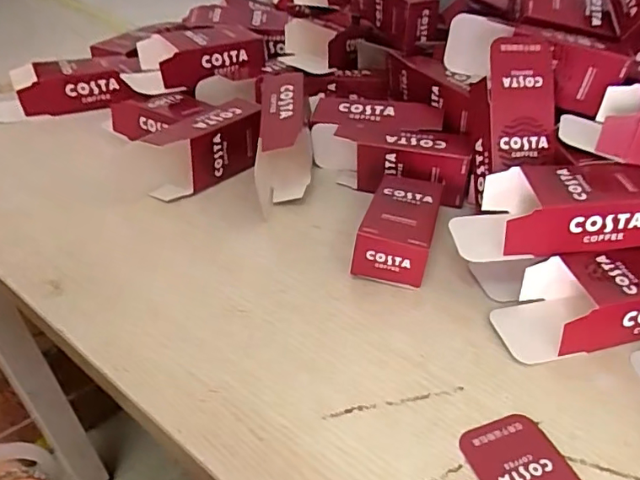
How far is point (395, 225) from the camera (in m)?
0.428
